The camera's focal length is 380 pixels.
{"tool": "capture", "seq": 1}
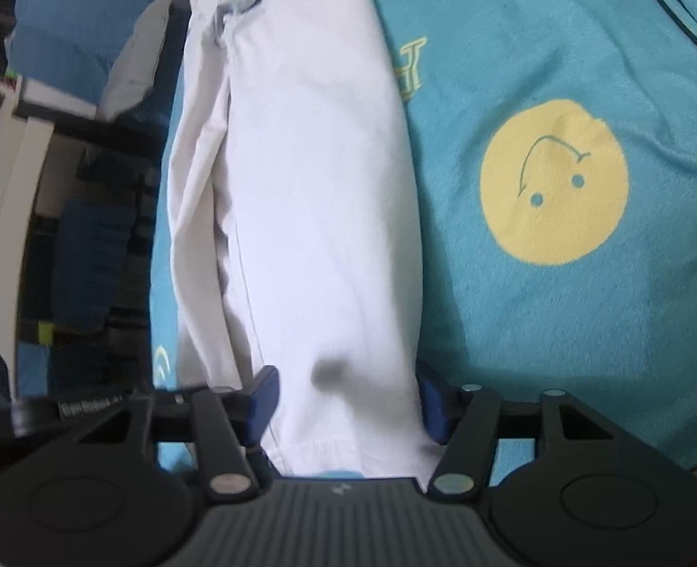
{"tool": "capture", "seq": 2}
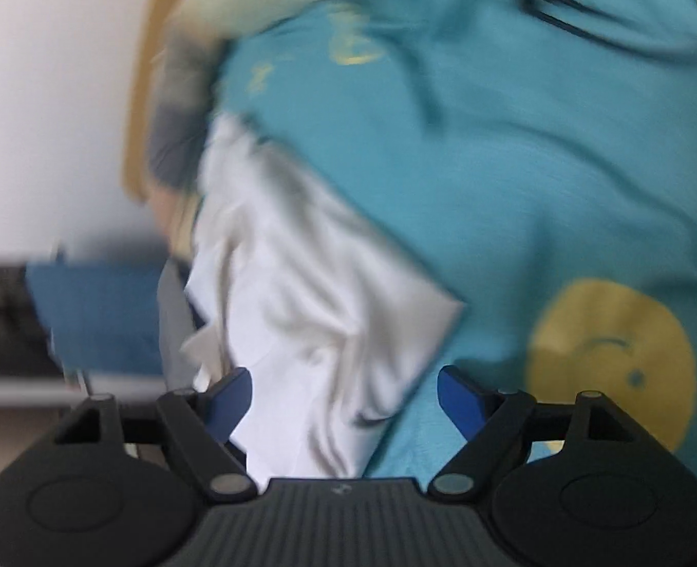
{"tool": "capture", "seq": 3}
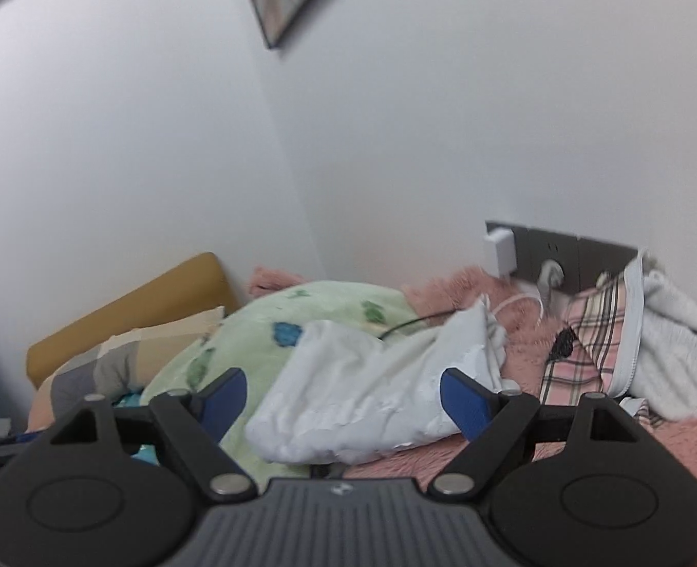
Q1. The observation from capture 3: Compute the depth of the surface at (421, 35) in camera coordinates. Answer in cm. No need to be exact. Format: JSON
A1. {"estimate_cm": 52}

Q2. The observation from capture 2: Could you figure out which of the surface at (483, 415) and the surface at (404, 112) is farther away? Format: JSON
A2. {"estimate": "surface at (404, 112)"}

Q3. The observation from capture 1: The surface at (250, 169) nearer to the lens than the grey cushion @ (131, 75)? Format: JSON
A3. {"estimate": true}

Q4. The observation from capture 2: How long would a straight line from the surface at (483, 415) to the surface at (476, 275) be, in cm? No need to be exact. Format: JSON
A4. {"estimate_cm": 7}

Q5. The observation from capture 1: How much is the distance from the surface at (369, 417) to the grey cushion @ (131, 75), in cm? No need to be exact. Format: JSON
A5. {"estimate_cm": 98}

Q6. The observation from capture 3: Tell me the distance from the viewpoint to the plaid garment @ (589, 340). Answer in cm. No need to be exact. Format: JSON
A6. {"estimate_cm": 28}

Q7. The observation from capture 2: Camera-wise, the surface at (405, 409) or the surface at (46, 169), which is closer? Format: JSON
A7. {"estimate": "surface at (405, 409)"}

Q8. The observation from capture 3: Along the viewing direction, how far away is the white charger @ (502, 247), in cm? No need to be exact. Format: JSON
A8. {"estimate_cm": 50}

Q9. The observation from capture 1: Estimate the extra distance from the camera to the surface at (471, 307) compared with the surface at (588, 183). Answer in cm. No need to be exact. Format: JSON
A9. {"estimate_cm": 3}

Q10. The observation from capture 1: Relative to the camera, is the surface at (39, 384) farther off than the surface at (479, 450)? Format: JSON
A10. {"estimate": true}

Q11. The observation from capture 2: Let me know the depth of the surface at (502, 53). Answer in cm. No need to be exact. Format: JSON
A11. {"estimate_cm": 14}

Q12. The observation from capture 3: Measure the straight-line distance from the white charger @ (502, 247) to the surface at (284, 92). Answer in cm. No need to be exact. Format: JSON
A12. {"estimate_cm": 89}

